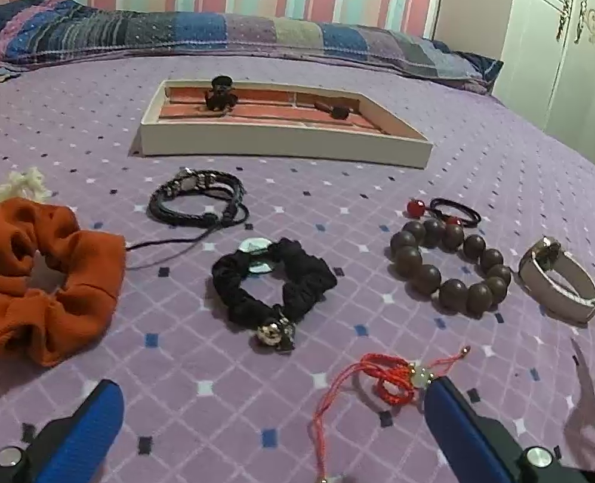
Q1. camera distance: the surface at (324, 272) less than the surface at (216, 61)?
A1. Yes

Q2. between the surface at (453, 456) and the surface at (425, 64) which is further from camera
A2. The surface at (425, 64)

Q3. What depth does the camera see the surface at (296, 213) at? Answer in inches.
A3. 11.1 in

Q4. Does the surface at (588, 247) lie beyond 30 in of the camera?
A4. No

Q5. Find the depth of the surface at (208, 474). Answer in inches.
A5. 4.7 in

